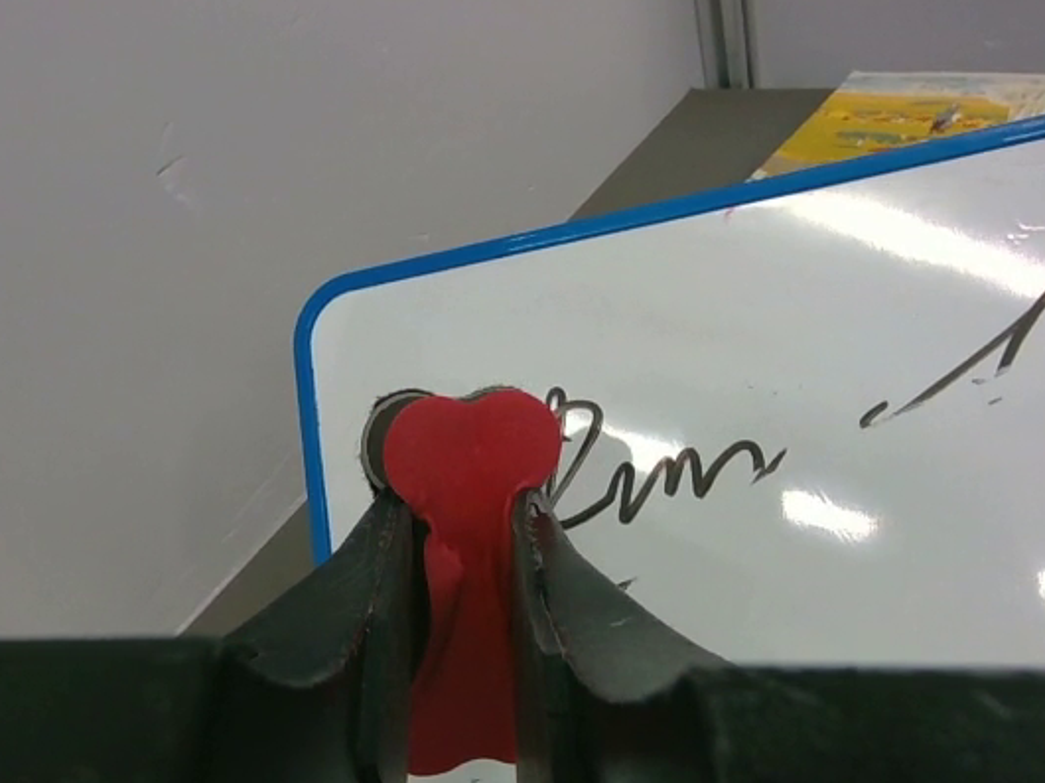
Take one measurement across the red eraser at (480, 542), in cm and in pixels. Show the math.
True size ≈ 5.9 cm
Opposite edges: (468, 402), (499, 760)
Apparent size = √((499 − 468)² + (760 − 402)²) = 359 px
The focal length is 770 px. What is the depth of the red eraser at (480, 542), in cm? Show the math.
Distance from the camera = focal length × true size ÷ apparent size = 770 × 5.9 ÷ 359 = 12.7 cm
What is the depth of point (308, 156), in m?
0.358
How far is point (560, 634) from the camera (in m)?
0.082
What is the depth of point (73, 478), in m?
0.313
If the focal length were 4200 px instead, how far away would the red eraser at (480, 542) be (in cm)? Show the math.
Distance from the camera = focal length × true size ÷ apparent size = 4200 × 5.9 ÷ 359 = 69.0 cm
